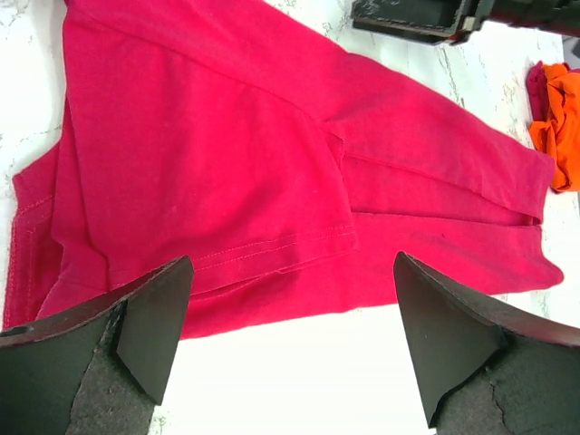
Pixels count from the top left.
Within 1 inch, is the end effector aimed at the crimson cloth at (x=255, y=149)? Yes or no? No.
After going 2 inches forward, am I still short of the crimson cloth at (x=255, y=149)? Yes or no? Yes.
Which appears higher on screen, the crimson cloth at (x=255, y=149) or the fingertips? The crimson cloth at (x=255, y=149).
